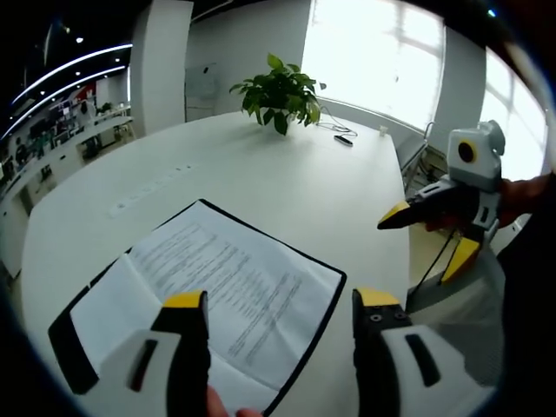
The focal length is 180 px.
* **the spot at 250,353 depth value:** 15.3 cm
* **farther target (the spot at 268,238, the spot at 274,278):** the spot at 268,238
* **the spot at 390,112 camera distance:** 170.7 cm
